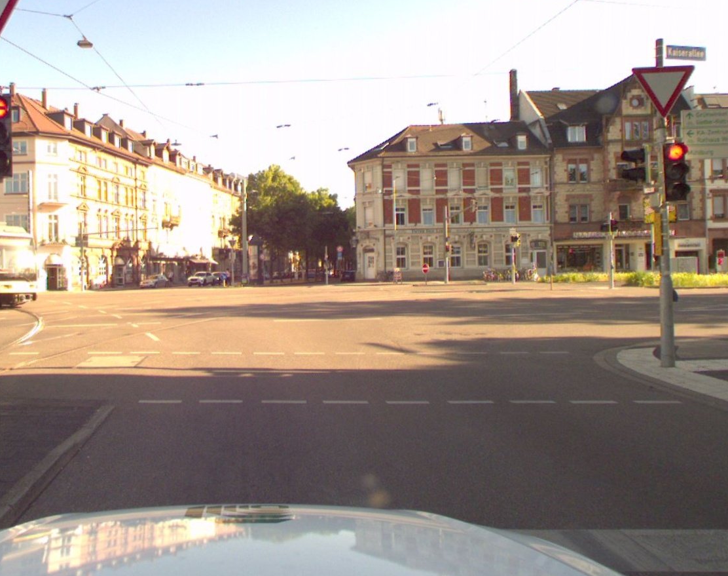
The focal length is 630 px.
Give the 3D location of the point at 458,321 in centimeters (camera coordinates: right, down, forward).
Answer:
(214, 81, 1680)

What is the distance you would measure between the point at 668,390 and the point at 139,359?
700cm

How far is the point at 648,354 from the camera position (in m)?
11.3

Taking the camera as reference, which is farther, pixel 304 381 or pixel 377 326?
pixel 377 326

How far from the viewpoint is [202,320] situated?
16462 millimetres

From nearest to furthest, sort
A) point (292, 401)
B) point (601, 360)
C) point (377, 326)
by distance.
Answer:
point (292, 401)
point (601, 360)
point (377, 326)

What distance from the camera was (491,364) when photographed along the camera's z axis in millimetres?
10251

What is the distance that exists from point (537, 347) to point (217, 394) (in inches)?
268

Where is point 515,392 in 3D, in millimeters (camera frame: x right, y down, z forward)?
(1661, 1205, 8074)

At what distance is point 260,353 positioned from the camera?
415 inches

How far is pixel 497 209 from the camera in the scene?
6110cm

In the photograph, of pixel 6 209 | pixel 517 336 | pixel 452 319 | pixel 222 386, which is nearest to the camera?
pixel 222 386

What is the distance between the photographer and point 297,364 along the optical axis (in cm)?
953

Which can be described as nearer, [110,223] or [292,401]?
[292,401]

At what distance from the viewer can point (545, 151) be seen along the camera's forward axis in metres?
61.1

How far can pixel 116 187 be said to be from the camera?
2565 inches

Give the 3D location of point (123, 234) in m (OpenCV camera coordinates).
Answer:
(-26.82, -5.72, 66.31)

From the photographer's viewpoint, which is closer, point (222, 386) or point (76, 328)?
point (222, 386)

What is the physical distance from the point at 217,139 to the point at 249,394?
44.4ft

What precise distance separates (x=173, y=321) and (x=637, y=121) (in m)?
56.7

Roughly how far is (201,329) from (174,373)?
577 centimetres

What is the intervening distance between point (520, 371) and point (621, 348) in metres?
3.32

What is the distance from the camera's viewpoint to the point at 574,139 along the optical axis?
204 feet
